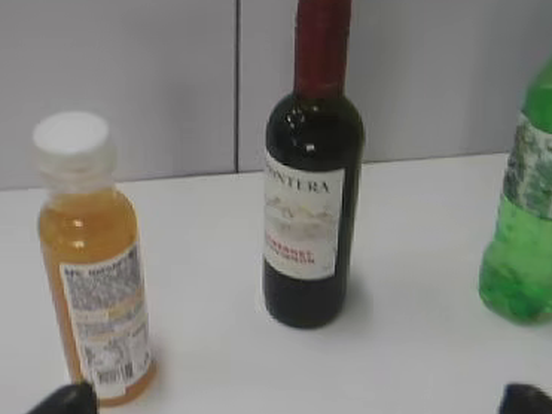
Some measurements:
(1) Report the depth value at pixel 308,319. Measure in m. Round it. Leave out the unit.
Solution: 0.48
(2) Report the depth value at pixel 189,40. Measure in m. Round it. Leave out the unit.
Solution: 0.56
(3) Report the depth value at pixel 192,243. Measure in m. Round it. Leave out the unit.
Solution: 0.56
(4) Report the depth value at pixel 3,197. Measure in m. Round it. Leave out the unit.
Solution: 0.60
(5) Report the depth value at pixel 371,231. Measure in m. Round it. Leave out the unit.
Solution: 0.58
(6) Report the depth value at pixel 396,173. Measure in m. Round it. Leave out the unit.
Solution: 0.65
